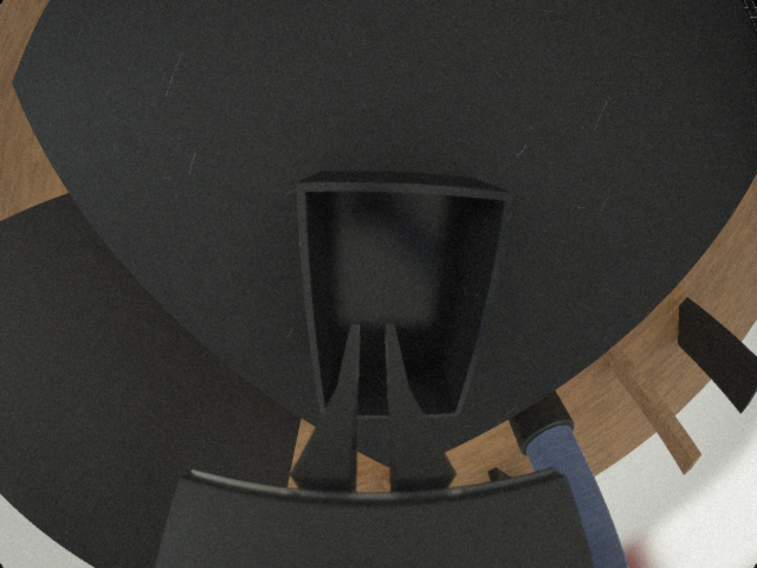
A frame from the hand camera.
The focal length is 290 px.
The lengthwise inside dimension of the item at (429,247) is 163 mm.
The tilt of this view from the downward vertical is 27°.
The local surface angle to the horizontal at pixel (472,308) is 90°.
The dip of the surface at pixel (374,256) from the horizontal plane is 0°.
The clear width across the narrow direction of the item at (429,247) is 102 mm.
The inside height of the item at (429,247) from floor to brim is 64 mm.
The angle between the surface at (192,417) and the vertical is 0°.
